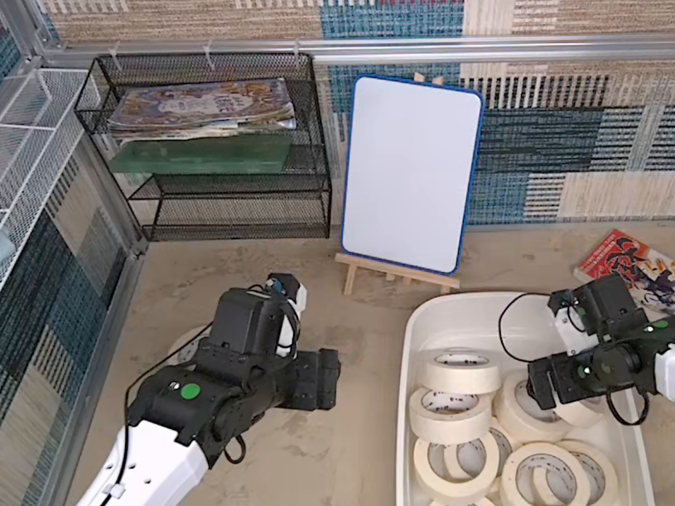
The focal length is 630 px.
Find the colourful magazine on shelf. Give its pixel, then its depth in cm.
(185, 107), 87.0 cm
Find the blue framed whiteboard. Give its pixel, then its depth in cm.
(417, 146), 97.0 cm
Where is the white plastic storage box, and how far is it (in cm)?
(503, 501), 83.8 cm
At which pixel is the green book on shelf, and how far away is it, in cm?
(267, 153), 102.0 cm
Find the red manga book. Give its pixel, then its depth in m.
(666, 287), 1.121 m
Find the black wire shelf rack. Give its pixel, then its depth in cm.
(203, 147), 102.1 cm
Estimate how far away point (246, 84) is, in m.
0.958
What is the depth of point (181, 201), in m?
1.209
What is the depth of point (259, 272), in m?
1.184
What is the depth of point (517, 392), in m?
0.930
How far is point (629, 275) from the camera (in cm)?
114.4
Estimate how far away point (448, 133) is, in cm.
96.4
